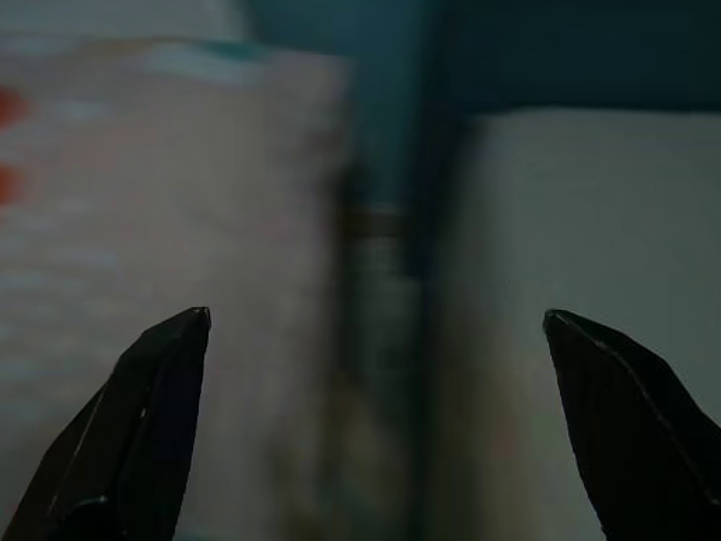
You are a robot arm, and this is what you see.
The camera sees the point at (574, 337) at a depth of 0.106 m.
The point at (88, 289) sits 0.294 m from the camera.
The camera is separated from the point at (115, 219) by 0.307 m.
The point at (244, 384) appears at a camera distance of 0.293 m.
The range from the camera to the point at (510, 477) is 0.372 m.
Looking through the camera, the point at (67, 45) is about 0.379 m away.
